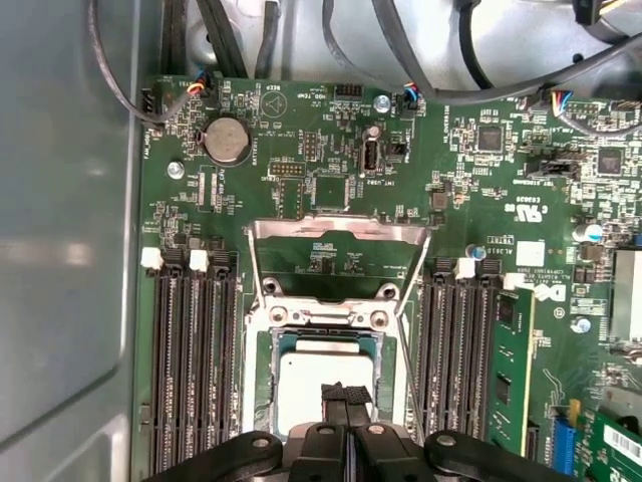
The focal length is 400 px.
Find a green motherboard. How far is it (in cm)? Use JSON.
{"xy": [509, 190], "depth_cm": 18.7}
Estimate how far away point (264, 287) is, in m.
0.185
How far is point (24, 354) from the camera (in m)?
0.119
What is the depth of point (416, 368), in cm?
18.7
